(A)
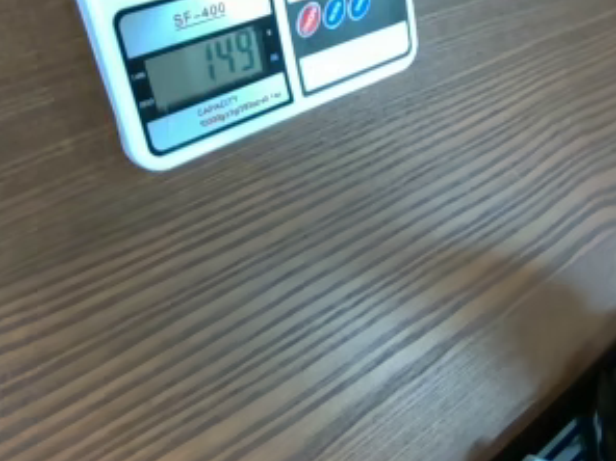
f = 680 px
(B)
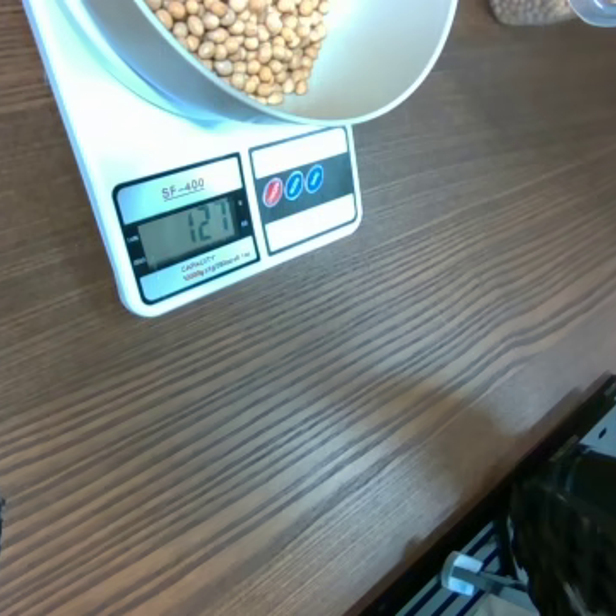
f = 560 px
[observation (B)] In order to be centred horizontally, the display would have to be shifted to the right.
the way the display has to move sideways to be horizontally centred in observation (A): right.
